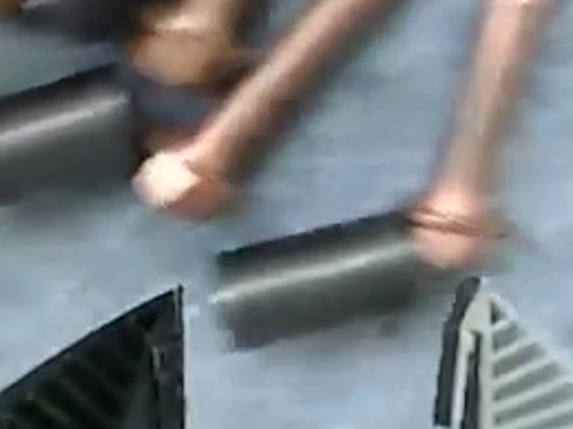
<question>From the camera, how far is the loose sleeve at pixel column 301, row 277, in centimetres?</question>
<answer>It's roughly 17.3 cm from the lens.</answer>
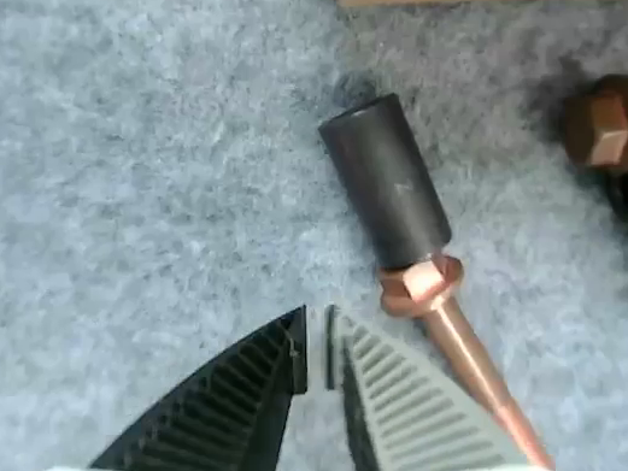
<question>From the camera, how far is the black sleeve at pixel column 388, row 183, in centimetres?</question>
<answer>It's roughly 11.3 cm from the lens.</answer>
